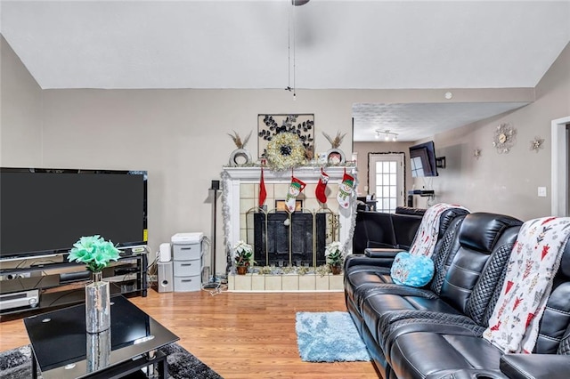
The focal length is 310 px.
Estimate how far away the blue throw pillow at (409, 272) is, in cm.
238.5
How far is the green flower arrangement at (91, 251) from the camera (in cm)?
175.9
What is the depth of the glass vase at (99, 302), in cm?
169.9
